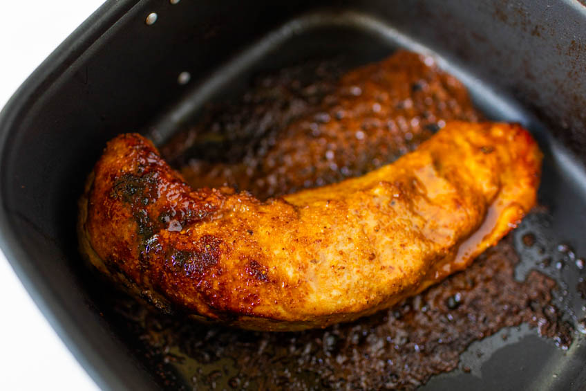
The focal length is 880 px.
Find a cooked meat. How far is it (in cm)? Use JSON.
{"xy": [307, 229], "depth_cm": 38.9}
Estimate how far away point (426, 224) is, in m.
0.406
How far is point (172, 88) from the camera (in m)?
0.479
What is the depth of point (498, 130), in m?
0.454
